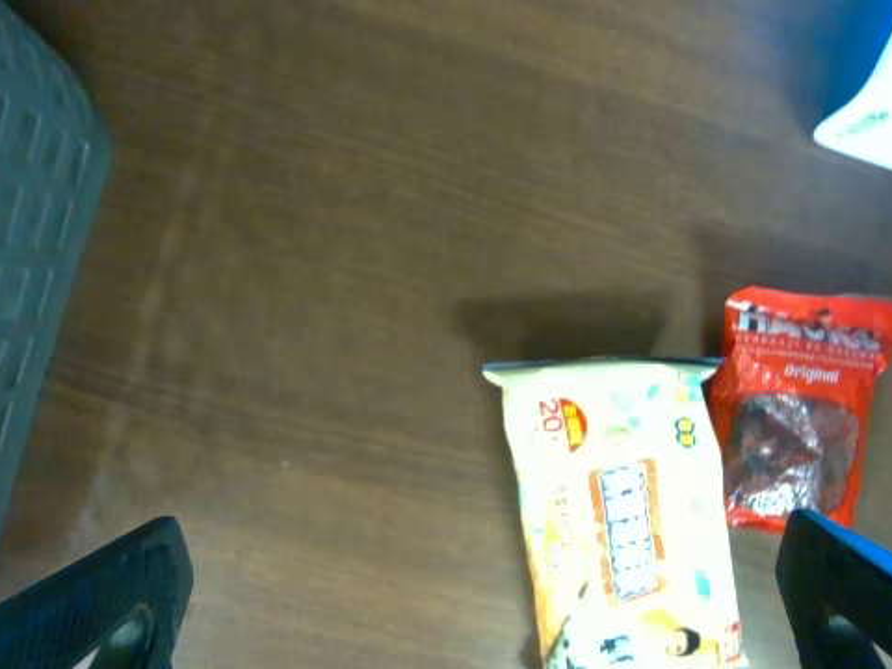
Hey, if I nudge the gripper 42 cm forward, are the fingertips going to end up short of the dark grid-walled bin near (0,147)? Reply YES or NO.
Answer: NO.
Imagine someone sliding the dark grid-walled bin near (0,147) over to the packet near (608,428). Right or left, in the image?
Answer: Right.
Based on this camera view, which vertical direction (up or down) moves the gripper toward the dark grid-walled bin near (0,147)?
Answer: Up.
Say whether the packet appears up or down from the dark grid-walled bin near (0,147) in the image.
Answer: Down.
